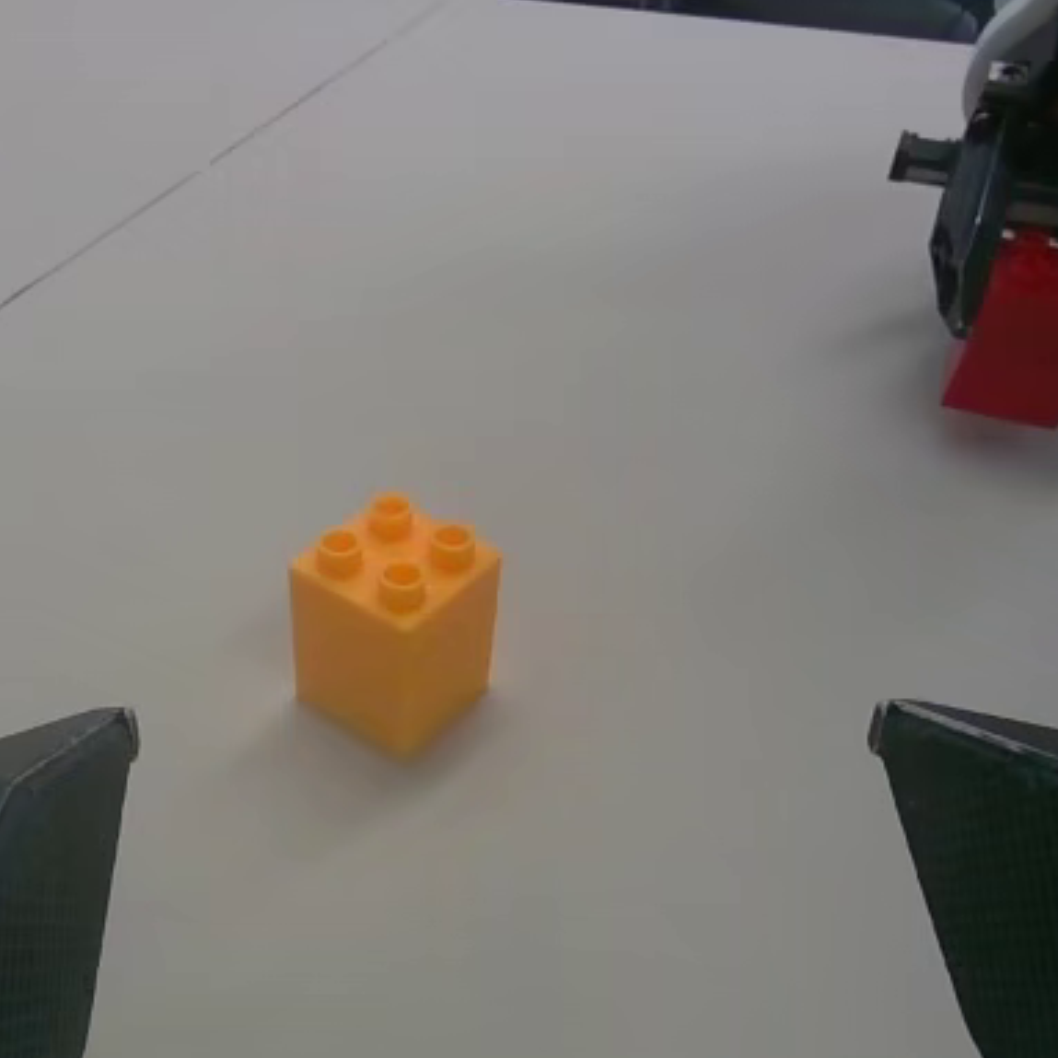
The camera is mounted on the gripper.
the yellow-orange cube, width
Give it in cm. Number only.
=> 4.0
